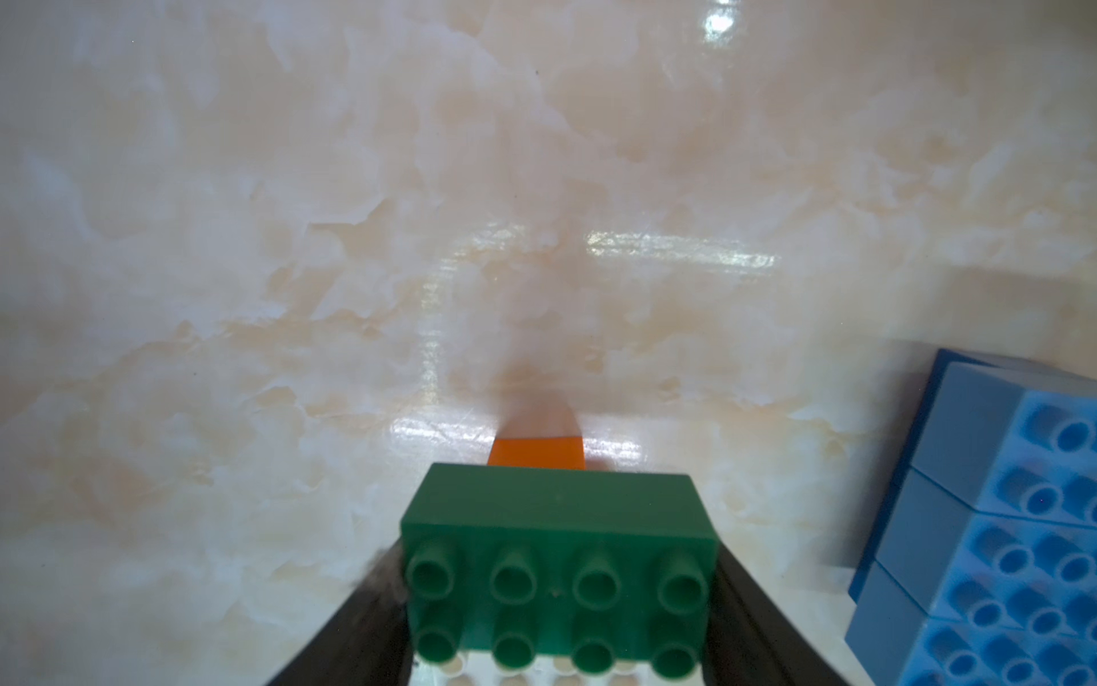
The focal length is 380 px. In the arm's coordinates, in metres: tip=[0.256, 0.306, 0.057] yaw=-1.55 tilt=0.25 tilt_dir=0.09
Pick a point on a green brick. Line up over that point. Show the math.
Green brick: at (557, 561)
Spot straight below the gripper: (551, 553)
Error right in the image: about 0.001 m
Error up in the image: about 0.018 m, after correcting for the viewing angle (in raw pixels, the point is below the landing spot)
Image right, in the arm's axes = (cos(yaw), sin(yaw)) = (cos(-1.55), sin(-1.55)) = (0.021, -1.000)
Image up, in the arm's axes = (-sin(yaw), cos(yaw)) = (1.000, 0.021)
Move = error right * image right + error up * image up = 0.001 * (0.021, -1.000) + 0.018 * (1.000, 0.021) = (0.018, -0.001) m
Goal = tip + move = (0.256, 0.306) + (0.018, -0.001) = (0.274, 0.305) m
Distance to move = sqrt(0.018^2 + (-0.001)^2) = 0.018 m
Lined up before moving (within 0.02 m)? 0.018 < 0.02, so yes
